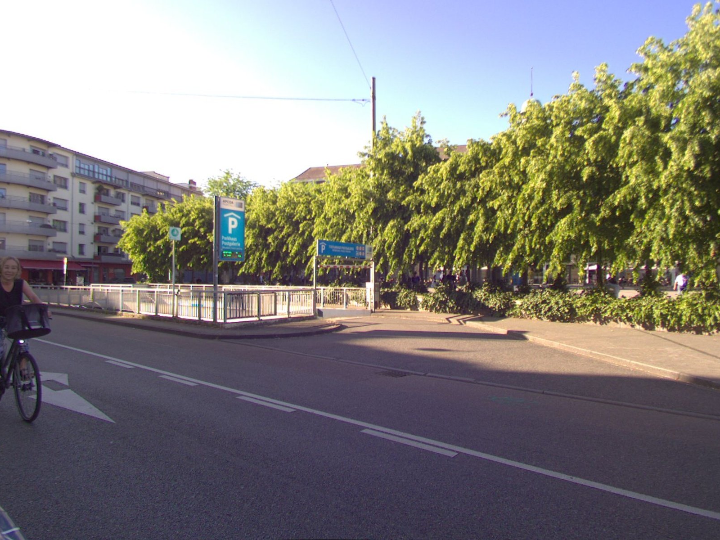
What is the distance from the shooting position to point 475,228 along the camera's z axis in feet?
54.6

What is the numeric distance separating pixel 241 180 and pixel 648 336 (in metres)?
48.3

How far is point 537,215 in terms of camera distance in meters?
16.8

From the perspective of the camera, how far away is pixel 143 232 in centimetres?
3444

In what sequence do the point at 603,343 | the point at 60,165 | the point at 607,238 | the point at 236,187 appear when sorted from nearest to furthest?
1. the point at 603,343
2. the point at 607,238
3. the point at 236,187
4. the point at 60,165

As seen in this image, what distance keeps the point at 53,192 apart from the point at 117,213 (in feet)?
43.0

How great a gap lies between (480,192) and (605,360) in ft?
27.5

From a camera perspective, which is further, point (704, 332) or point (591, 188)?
point (591, 188)

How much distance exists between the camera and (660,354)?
911cm

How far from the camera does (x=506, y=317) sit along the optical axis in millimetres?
16301

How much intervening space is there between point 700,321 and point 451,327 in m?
6.14

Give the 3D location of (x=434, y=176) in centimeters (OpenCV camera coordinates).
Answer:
(289, -355, 1769)

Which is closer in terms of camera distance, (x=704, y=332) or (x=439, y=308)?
(x=704, y=332)

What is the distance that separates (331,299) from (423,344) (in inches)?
553

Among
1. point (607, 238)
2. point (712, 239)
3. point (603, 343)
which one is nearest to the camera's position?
point (603, 343)

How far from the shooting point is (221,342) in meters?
11.5

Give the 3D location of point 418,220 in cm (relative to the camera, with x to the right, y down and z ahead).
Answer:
(232, -192, 1821)

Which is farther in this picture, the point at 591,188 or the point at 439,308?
the point at 439,308

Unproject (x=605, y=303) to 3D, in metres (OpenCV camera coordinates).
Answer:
(7.18, 0.96, 13.73)

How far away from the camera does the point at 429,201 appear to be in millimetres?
18324

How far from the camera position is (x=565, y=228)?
13228 millimetres

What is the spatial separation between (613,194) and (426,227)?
20.5ft

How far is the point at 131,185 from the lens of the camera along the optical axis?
69146mm
